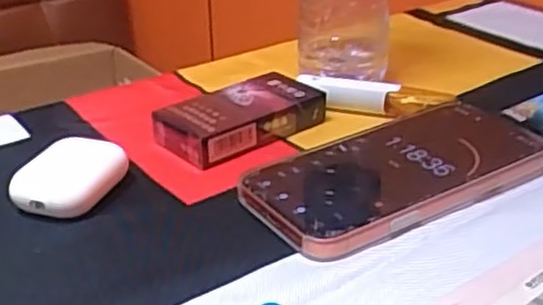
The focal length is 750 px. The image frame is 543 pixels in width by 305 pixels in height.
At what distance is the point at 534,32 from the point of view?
2.139 feet

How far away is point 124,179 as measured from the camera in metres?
0.412

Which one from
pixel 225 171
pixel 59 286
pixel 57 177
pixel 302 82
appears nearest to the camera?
pixel 59 286

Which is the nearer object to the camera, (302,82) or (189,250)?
(189,250)

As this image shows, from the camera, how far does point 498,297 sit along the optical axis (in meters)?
0.302

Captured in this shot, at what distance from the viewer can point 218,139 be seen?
0.424m

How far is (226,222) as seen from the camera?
0.375 metres

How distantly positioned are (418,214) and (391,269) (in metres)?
0.041

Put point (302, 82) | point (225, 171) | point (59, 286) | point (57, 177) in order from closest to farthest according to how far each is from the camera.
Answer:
point (59, 286), point (57, 177), point (225, 171), point (302, 82)

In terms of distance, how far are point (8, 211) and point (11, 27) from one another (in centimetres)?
91.8

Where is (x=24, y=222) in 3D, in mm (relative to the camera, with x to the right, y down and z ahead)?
(-126, 36, 380)

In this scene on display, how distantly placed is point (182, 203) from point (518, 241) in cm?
16.9

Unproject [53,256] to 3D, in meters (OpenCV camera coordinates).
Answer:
(-0.104, 0.049, 0.355)

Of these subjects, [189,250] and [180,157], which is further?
[180,157]

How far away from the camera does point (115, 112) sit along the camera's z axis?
494 mm

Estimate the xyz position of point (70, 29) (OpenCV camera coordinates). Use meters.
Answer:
(-0.350, -0.214, 1.310)

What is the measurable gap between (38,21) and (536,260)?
111.9cm

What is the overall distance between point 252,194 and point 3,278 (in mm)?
126

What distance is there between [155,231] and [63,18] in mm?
1024

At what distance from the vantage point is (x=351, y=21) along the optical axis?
0.545 m

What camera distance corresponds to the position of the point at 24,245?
1.194ft

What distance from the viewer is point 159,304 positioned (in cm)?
31.8
